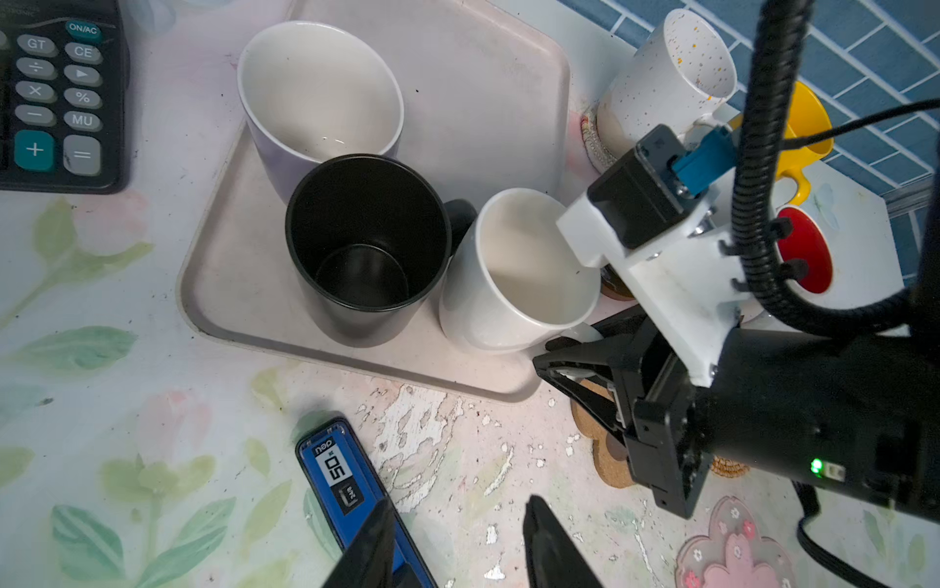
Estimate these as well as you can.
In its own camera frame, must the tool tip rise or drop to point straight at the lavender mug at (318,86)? Up
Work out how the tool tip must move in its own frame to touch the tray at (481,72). Right: 2.9 cm, up: 14.9 cm, forward: 35.4 cm
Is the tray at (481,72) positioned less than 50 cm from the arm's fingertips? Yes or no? Yes
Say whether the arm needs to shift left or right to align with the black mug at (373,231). Left
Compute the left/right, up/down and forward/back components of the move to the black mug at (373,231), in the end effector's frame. Left: 5.7 cm, up: 3.5 cm, forward: 17.3 cm
